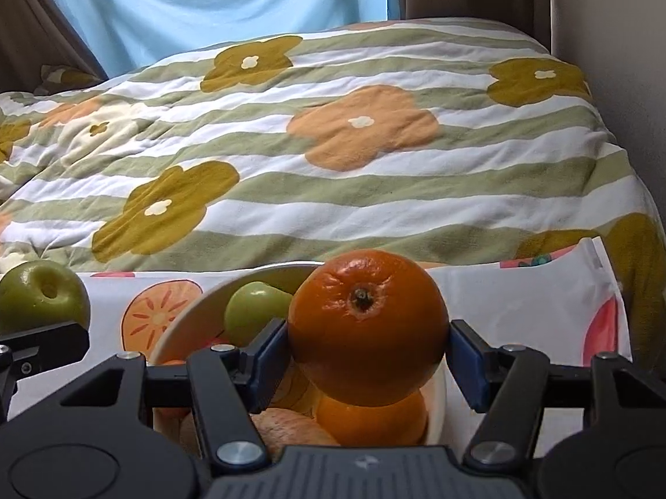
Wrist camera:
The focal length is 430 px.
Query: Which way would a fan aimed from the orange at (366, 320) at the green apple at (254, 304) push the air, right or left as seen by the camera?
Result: Left.
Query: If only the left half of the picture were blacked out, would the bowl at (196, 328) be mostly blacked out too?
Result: Yes.
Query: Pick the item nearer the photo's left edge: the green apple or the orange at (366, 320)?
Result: The green apple.
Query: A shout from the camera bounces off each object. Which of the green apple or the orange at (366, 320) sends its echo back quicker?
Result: The orange.
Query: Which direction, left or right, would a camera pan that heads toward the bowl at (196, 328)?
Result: Left.
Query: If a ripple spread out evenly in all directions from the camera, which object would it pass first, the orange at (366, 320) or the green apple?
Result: The orange.
